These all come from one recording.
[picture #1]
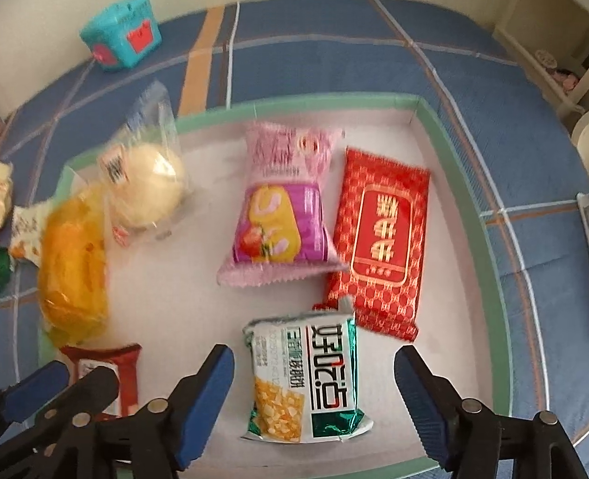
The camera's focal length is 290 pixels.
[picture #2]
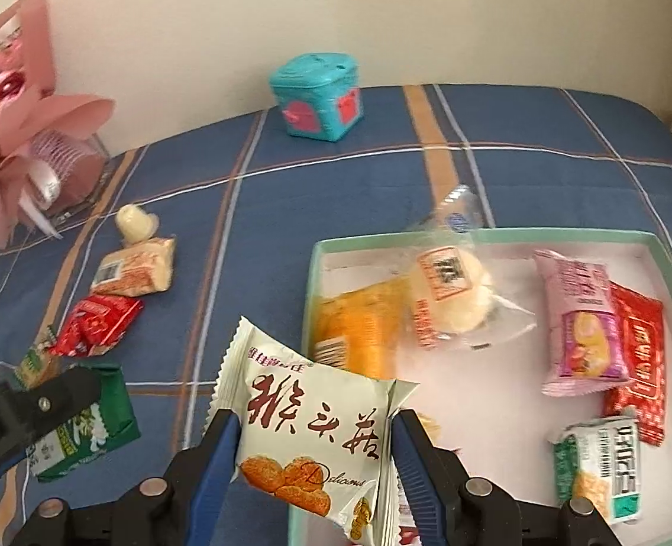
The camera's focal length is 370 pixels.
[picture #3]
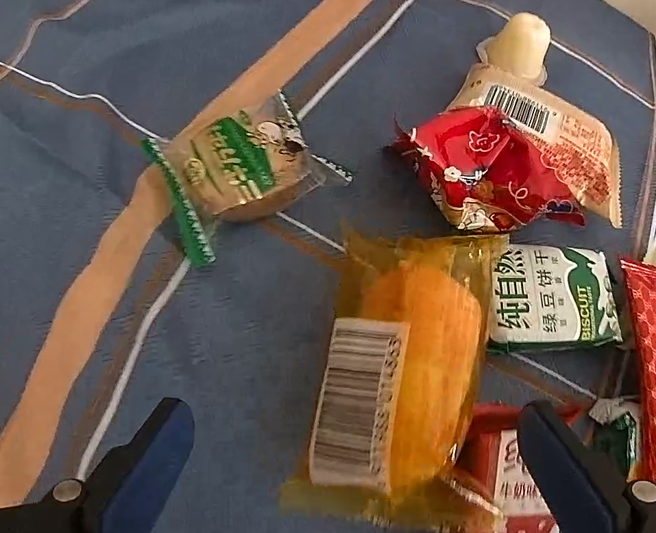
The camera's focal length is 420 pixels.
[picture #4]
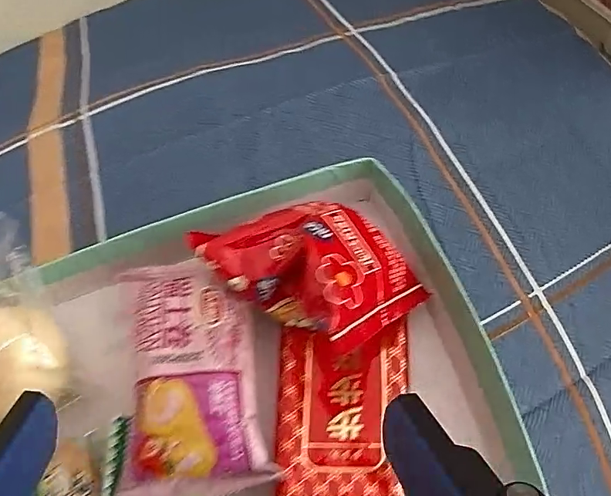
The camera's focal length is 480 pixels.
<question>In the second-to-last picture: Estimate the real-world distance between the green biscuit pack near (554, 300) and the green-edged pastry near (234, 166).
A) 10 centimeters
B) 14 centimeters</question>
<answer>B) 14 centimeters</answer>
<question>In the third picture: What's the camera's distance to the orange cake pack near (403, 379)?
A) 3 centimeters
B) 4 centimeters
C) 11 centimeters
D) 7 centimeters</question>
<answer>C) 11 centimeters</answer>
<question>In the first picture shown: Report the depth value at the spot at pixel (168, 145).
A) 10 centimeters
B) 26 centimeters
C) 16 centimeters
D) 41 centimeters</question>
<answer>C) 16 centimeters</answer>
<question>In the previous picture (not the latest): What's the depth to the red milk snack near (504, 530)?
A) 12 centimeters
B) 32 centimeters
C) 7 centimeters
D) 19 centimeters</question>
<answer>A) 12 centimeters</answer>
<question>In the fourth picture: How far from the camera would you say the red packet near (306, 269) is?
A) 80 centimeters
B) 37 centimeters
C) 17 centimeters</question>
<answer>C) 17 centimeters</answer>
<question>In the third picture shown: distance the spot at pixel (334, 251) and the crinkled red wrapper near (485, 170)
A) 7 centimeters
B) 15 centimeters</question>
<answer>A) 7 centimeters</answer>
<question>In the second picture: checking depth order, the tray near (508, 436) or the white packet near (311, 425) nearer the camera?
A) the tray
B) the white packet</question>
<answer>B) the white packet</answer>
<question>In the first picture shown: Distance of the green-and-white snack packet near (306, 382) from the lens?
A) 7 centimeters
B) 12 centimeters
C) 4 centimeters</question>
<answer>B) 12 centimeters</answer>
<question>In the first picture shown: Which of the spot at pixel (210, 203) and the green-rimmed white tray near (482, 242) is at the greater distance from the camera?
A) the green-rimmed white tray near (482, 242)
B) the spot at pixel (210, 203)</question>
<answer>B) the spot at pixel (210, 203)</answer>
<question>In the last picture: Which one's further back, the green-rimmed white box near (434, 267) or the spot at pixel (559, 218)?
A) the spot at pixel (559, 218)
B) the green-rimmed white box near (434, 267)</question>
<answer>A) the spot at pixel (559, 218)</answer>
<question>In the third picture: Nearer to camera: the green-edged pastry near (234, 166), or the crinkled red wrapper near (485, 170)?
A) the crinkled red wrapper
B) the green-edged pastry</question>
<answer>A) the crinkled red wrapper</answer>
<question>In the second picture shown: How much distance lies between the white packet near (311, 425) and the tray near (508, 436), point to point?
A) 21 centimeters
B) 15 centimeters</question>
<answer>B) 15 centimeters</answer>
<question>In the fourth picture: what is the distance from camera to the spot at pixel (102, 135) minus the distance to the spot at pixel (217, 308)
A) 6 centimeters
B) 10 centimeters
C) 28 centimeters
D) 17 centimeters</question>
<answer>B) 10 centimeters</answer>
